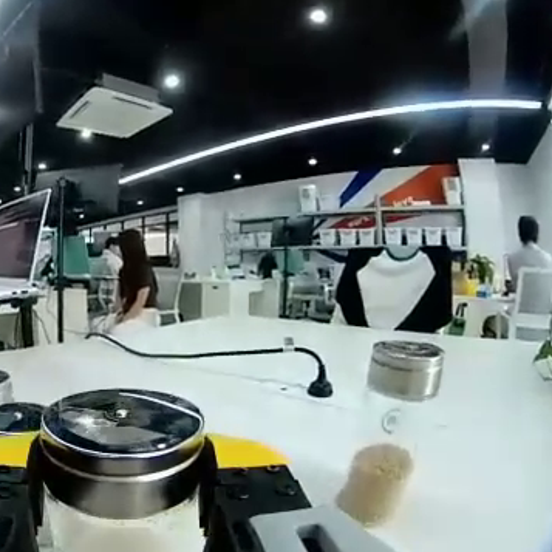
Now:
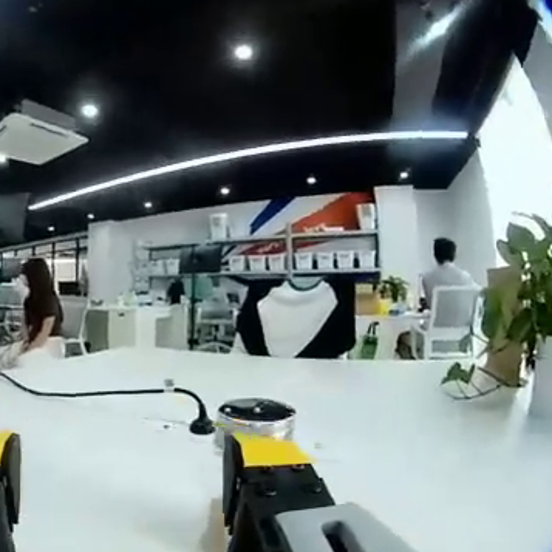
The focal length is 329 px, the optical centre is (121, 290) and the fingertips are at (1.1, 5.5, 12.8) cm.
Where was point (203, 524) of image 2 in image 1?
[337, 485]
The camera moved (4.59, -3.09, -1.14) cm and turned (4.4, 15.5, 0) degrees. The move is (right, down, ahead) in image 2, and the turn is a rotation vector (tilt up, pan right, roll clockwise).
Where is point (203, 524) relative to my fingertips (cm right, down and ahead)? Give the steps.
Same point in image 1: (337, 485)
Lens distortion: too large to triangulate
Estimated depth ≈ 22.3 cm
Right of the camera ≈ 7.0 cm
Down from the camera ≈ 20.1 cm
From the fingertips = (right, down, depth) - fingertips = (7.0, 20.1, 22.3) - (1.1, 5.5, 12.8) = (5.9, 14.6, 9.5) cm
Would closing now pinch that exact spot? no
